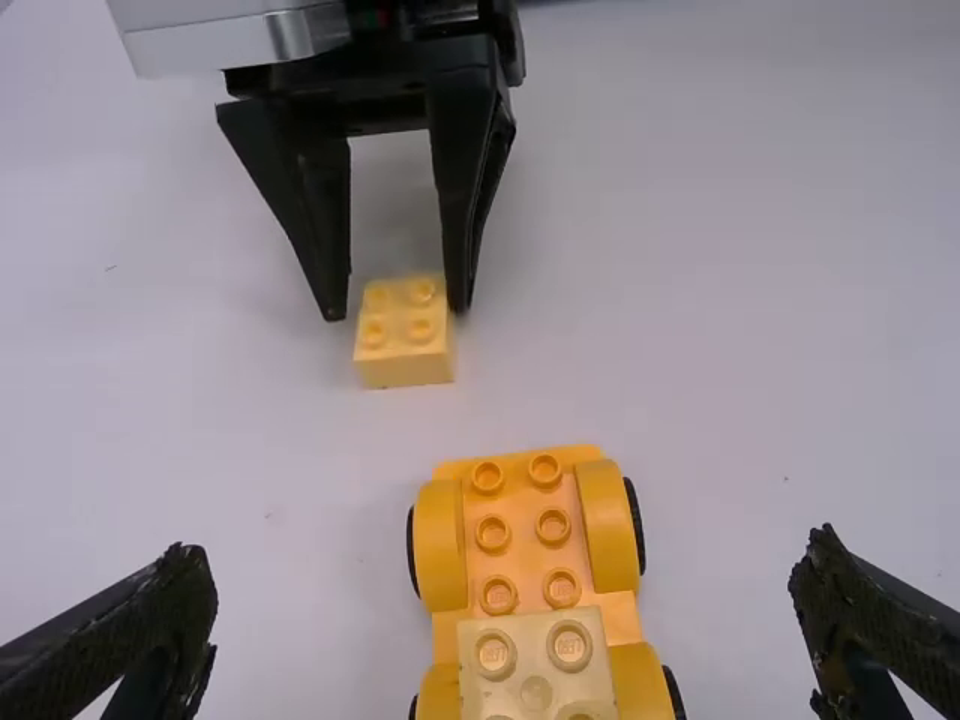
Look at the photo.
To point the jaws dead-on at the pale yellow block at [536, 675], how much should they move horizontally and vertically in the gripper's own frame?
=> 0.9cm to the right / 3.8cm down
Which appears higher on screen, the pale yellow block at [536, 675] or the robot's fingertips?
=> the robot's fingertips
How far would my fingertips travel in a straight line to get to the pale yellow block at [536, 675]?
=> 4.1cm
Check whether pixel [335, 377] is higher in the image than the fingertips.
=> yes
